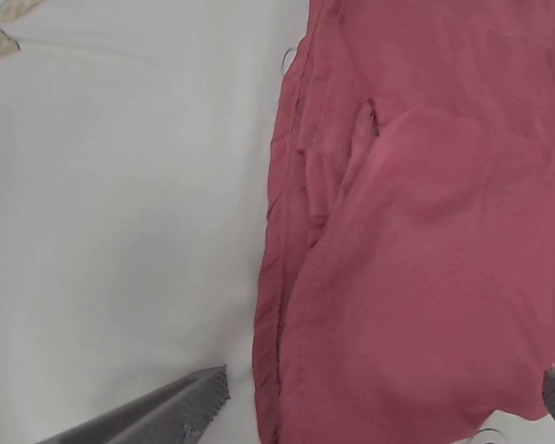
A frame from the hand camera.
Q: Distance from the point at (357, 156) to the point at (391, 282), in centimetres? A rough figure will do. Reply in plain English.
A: 5 centimeters
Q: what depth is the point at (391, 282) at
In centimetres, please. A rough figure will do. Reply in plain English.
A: About 11 centimeters from the camera.
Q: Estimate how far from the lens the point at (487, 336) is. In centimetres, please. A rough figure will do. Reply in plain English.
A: Somewhere near 10 centimeters.
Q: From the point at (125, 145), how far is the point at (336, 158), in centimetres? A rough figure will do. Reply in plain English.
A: I get 7 centimeters.
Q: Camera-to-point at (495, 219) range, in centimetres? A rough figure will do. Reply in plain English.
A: That's 12 centimeters.
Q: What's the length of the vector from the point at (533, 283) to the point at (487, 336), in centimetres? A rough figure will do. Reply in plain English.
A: Best guess: 4 centimeters.
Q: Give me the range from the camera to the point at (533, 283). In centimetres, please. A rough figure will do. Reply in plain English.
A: Roughly 12 centimeters from the viewpoint.
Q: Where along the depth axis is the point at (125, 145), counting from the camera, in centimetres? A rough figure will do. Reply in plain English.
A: Looks like 11 centimeters.
